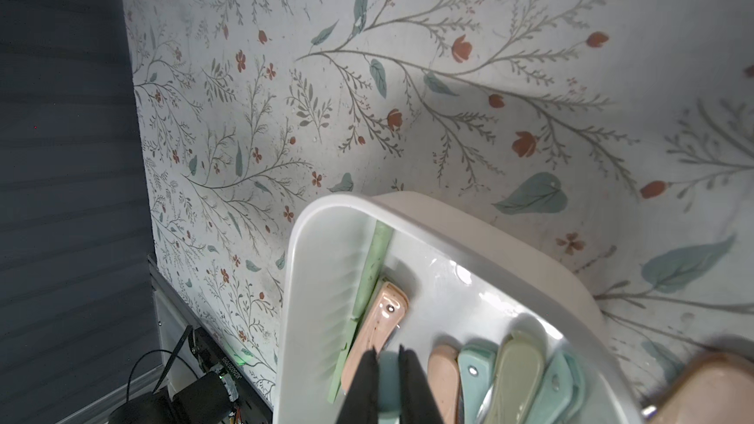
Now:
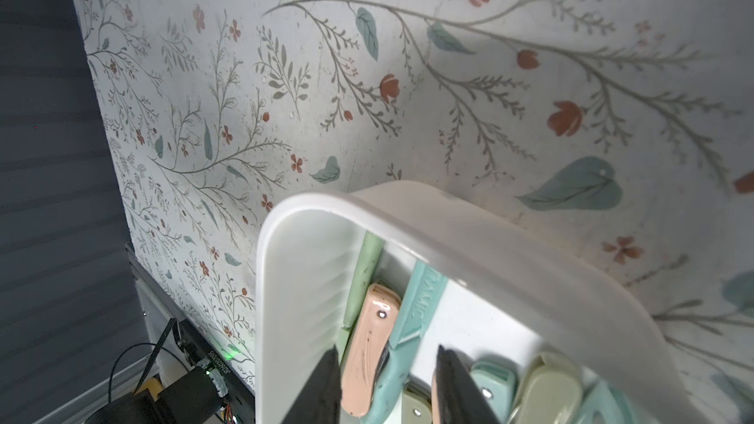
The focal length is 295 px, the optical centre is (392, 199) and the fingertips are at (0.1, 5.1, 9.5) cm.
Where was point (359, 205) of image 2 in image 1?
[376, 204]
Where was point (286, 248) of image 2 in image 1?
[311, 243]
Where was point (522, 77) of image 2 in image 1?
[492, 113]
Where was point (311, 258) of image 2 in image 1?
[329, 254]
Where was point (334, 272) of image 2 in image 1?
[346, 270]
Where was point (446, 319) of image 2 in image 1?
[441, 308]
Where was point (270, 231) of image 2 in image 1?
[301, 227]
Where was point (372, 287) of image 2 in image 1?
[377, 281]
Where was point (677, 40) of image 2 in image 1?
[594, 91]
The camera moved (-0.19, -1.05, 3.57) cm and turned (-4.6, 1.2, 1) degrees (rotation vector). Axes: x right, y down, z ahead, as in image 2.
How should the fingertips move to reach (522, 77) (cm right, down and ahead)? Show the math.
Match in image 1: (492, 113)
Lens distortion: small
With the camera's turn undone = (492, 113) rotated by (4.6, -1.2, -1) degrees = (486, 86)
Shift in x = 486 - 522 = -36 px
Pixels from centre = 486 - 392 = 94 px
Depth = (focal length * move right - pixels from centre * move ahead) / shift = (295 * (-0.19) - 94 * 3.57) / (-36) = (-56.05 - 335.58) / (-36) = -391.63 / (-36) = 10.9 cm
Right of the camera: about 4.8 cm
Down from the camera: about -4.2 cm
Offset = (right, down, depth) - fingertips = (4.8, -4.2, 10.9) - (0.1, 5.1, 9.5) = (4.7, -9.3, 1.4) cm
Between the fingers? no
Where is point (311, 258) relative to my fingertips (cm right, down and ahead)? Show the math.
Match in image 1: (329, 254)
Lens distortion: small
With the camera's turn undone = (329, 254) rotated by (4.6, -1.2, -1) degrees = (324, 231)
Shift in y = 231 - 258 = -27 px
Pixels from centre = 231 - 199 = 32 px
Depth = (focal length * move down - pixels from centre * move ahead) / shift = (295 * (-1.05) - 32 * 3.57) / (-27) = (-309.75 - 114.24) / (-27) = -423.99 / (-27) = 15.7 cm
Right of the camera: about -4.3 cm
Down from the camera: about 2.9 cm
Offset = (right, down, depth) - fingertips = (-4.3, 2.9, 15.7) - (0.1, 5.1, 9.5) = (-4.4, -2.2, 6.2) cm
Between the fingers? no
